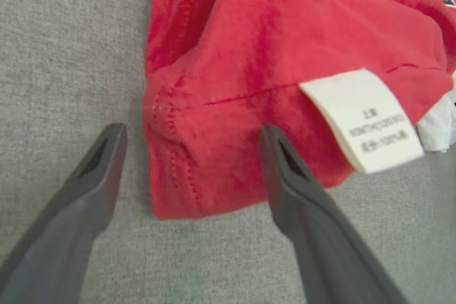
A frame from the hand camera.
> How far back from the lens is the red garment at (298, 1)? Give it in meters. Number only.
0.117
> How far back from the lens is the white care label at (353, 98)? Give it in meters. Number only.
0.097
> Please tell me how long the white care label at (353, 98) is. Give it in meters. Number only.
0.033
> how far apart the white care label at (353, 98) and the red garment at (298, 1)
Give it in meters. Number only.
0.042
